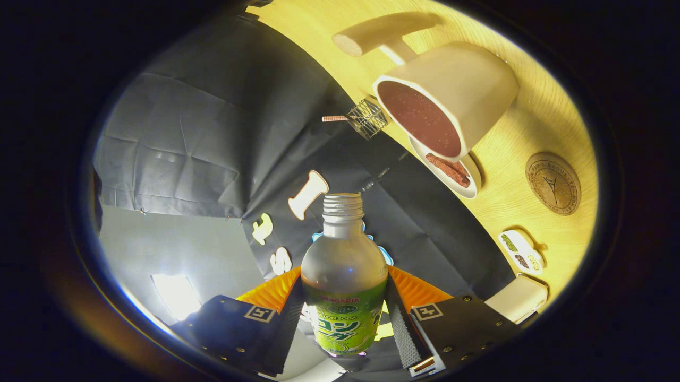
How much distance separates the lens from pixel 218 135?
73.0cm

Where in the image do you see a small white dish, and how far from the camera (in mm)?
[451,173], 324 mm

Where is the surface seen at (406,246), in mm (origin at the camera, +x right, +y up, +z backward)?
(220, -203, -581)

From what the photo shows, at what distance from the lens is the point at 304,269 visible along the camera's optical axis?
11.0 centimetres

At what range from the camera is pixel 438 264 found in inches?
19.81

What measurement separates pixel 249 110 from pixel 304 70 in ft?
1.230

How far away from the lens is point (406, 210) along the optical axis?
604 mm

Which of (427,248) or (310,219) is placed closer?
(427,248)

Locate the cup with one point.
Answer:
(451, 96)

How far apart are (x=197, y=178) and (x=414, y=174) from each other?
1.278 metres

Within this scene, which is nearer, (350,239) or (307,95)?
(350,239)

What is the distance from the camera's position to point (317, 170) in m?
0.897

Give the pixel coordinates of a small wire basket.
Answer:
[367,118]

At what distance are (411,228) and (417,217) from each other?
0.162ft

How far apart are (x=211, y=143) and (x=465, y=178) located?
1.159m

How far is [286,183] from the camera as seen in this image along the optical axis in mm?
1040

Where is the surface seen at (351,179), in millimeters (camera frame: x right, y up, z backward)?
(30, 94, -764)

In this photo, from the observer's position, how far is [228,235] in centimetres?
119.6

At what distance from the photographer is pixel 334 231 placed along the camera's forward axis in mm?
113

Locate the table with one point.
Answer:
[536,132]

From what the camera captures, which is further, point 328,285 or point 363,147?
point 363,147

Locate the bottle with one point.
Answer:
(343, 276)

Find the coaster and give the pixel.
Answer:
(552, 183)
